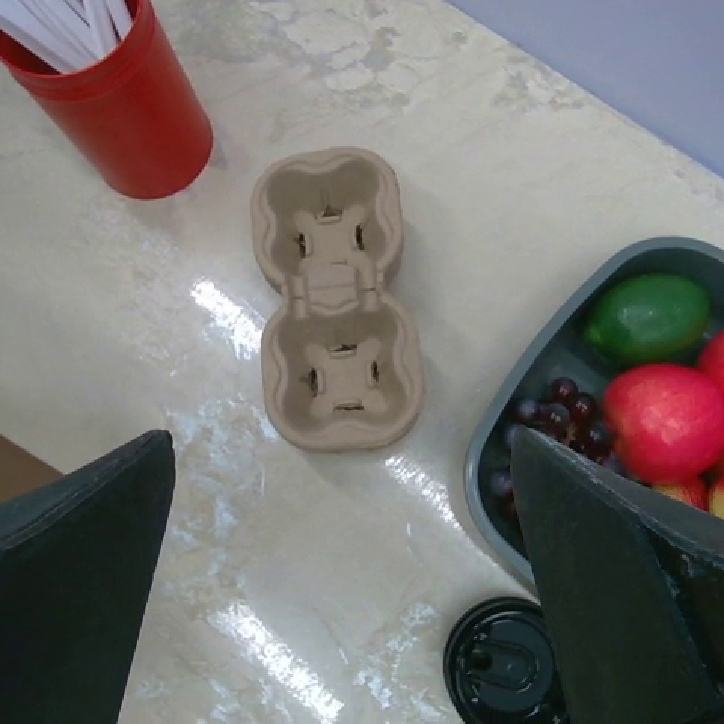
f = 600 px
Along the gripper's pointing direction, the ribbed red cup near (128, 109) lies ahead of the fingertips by 0.316 metres.
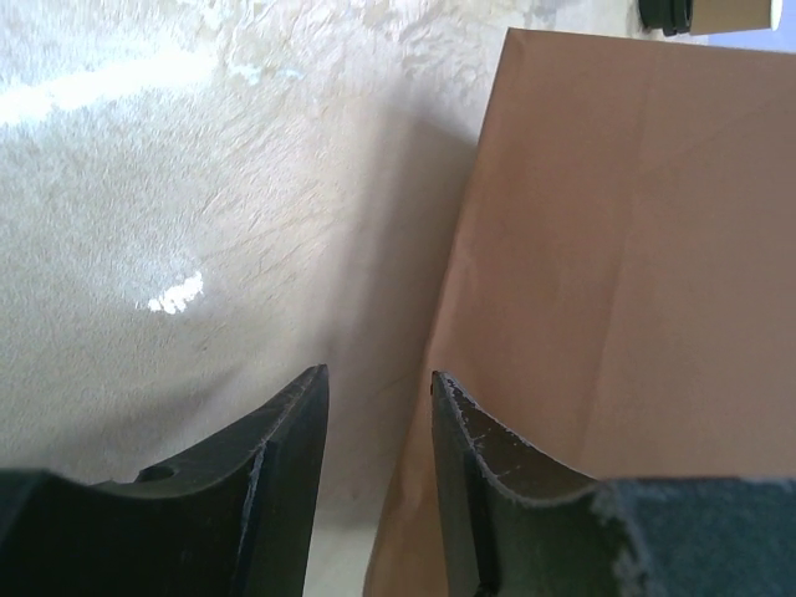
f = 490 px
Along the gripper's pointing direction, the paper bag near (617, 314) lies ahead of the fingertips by 0.020 metres.
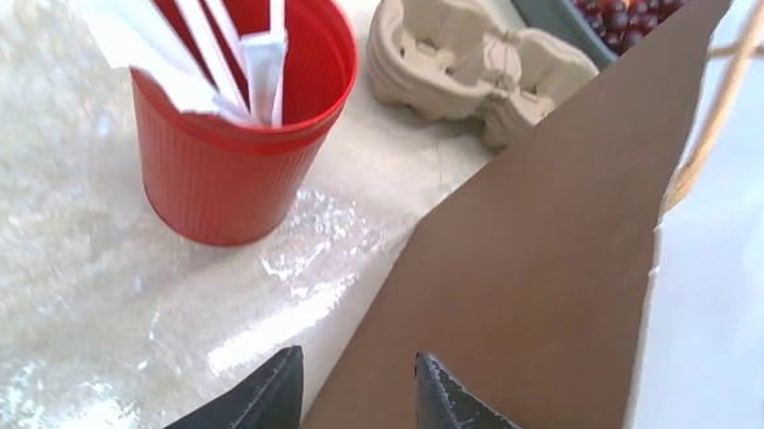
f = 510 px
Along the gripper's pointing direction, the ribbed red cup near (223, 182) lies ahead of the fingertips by 0.136 metres.
